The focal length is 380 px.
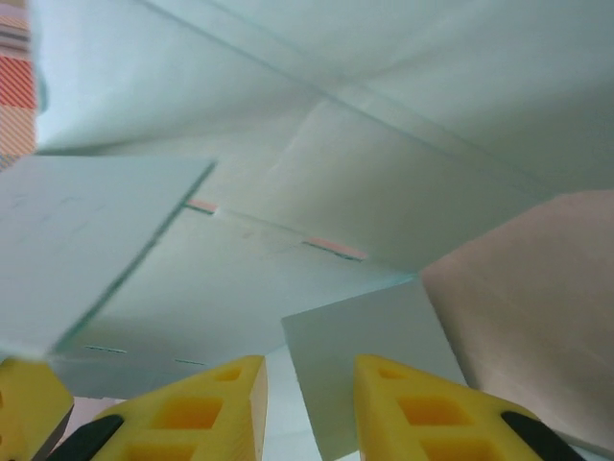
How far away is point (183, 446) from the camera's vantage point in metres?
0.058

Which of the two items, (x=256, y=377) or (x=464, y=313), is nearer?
(x=256, y=377)

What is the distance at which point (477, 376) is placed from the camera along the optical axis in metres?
0.105

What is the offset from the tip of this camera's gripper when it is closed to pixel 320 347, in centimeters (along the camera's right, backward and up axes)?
(0.4, -1.0, 0.4)

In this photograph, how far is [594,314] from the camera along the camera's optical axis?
3.24 inches

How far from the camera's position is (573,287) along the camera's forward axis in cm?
8.6

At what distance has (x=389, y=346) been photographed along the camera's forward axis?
4.12 inches

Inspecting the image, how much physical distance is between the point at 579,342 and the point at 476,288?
26 millimetres

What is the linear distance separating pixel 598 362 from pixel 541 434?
0.126ft

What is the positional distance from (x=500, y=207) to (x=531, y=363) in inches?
1.56

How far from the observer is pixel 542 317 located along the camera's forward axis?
0.091 metres

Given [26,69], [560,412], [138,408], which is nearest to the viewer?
[138,408]

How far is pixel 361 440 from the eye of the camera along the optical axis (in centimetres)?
8.3

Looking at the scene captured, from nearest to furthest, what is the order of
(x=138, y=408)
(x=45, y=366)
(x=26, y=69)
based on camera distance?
(x=138, y=408), (x=45, y=366), (x=26, y=69)

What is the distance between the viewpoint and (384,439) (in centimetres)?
6.0

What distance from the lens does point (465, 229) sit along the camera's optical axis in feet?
0.343

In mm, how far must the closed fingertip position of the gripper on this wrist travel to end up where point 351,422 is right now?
17

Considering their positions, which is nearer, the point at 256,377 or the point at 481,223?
the point at 256,377

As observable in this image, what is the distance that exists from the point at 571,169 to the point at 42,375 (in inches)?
7.49

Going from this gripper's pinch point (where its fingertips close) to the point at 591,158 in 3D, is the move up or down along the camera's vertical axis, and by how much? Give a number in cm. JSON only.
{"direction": "up", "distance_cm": 5.1}

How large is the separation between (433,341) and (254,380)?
56mm

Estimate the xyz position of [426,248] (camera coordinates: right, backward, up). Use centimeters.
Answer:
(3.7, -11.2, -0.5)

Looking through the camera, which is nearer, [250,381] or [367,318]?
[250,381]

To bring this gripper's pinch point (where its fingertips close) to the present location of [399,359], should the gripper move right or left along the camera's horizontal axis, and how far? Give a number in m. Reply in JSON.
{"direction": "right", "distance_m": 0.025}

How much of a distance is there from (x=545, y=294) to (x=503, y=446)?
0.162ft

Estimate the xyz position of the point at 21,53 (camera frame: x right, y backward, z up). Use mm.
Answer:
(-494, -657, 313)

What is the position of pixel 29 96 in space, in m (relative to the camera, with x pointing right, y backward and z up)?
(-0.491, -0.670, 0.243)
